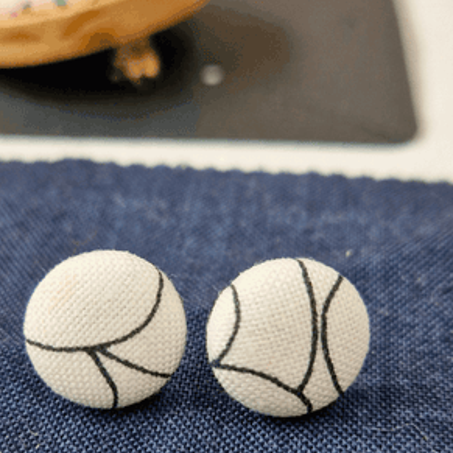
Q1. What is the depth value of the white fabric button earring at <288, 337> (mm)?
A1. 94 mm

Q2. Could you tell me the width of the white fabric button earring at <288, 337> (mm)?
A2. 12 mm

